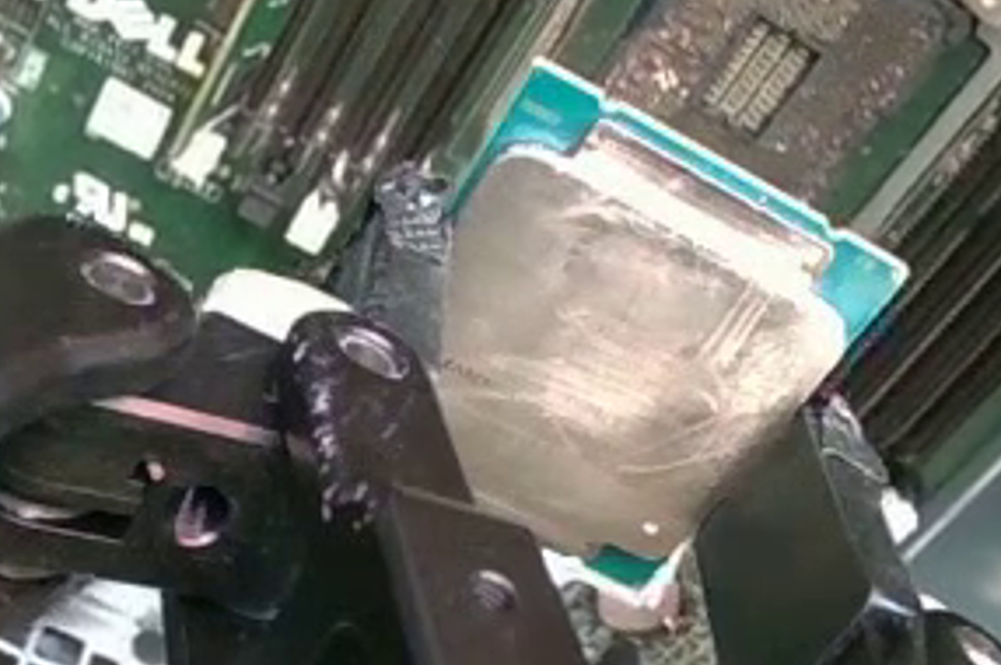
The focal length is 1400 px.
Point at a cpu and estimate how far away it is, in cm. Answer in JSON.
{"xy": [621, 334], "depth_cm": 14.3}
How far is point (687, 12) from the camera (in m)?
0.243
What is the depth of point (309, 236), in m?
0.253
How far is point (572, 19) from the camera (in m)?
0.245
